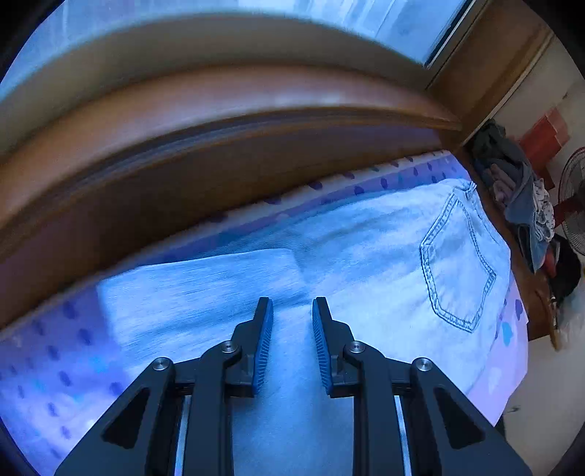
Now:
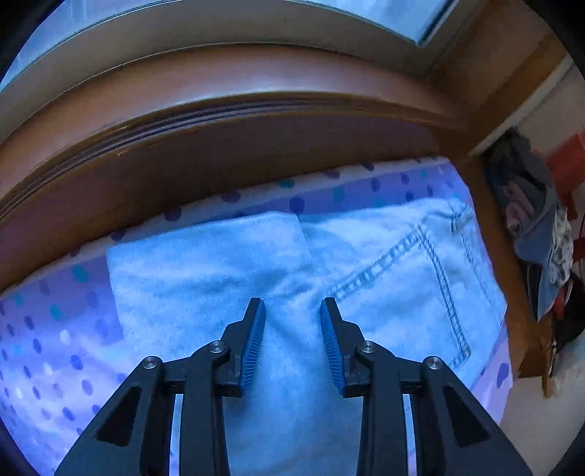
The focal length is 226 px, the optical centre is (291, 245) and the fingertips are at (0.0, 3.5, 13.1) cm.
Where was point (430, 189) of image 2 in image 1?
[433, 177]
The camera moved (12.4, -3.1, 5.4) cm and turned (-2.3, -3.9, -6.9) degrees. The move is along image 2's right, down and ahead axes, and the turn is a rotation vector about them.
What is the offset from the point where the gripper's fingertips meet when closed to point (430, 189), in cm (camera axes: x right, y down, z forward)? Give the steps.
In image 1: (433, 177)
Lens distortion: too large to triangulate
Depth ≈ 21.8 cm
Right of the camera ≈ 15.8 cm
Down from the camera ≈ -6.4 cm
From the fingertips = (right, down, depth) - fingertips = (15.8, -6.4, 21.8) - (0.0, 3.5, 13.1) = (15.8, -9.9, 8.7) cm
Would the fingertips close on that exact spot? no
